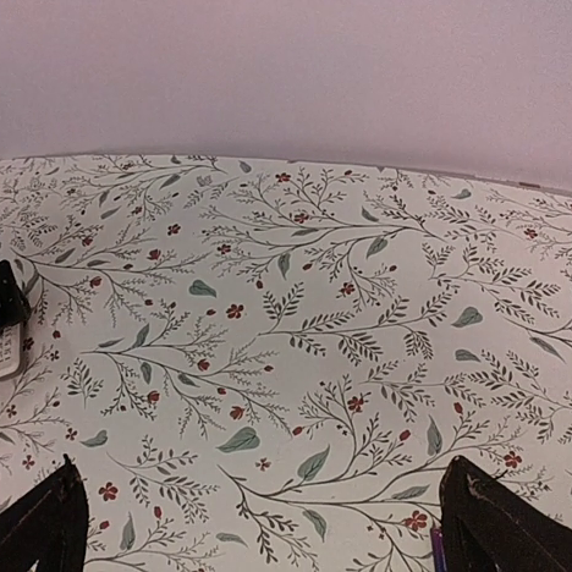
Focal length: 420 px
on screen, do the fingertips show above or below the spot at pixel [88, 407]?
The fingertips appear below the spot at pixel [88, 407] in the photo.
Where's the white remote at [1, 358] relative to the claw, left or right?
The white remote at [1, 358]? left.
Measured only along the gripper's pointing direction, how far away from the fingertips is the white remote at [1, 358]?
Estimated 0.239 m.
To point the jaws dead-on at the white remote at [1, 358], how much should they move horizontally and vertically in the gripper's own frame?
The gripper should go 0.266 m to the left and 0.149 m down.
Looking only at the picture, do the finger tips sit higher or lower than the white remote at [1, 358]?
In the picture, the finger tips appear lower than the white remote at [1, 358].
